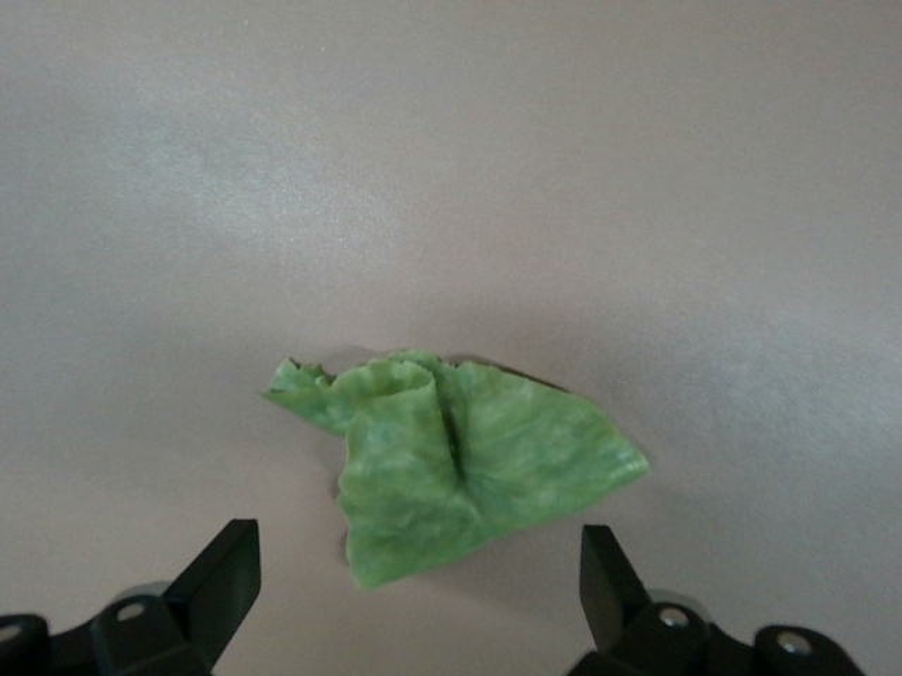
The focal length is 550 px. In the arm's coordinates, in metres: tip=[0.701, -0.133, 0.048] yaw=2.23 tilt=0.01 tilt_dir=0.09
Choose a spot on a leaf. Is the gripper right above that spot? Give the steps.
Leaf: at (465, 465)
Going straight down, the gripper lands at: (428, 498)
Offset right in the image ≈ 0.014 m
Offset up in the image ≈ 0.012 m
Image right, in the arm's axes = (cos(yaw), sin(yaw)) = (cos(2.23), sin(2.23)) = (-0.612, 0.790)
Image up, in the arm's axes = (-sin(yaw), cos(yaw)) = (-0.790, -0.612)
Move = offset right * image right + offset up * image up = 0.014 * (-0.612, 0.790) + 0.012 * (-0.790, -0.612) = (-0.018, 0.004) m
New position = tip + move = (0.701, -0.133) + (-0.018, 0.004) = (0.683, -0.129) m
Distance to move = sqrt((-0.018)^2 + 0.004^2) = 0.018 m
Lined up (within 0.02 m)? 0.018 < 0.02, so yes
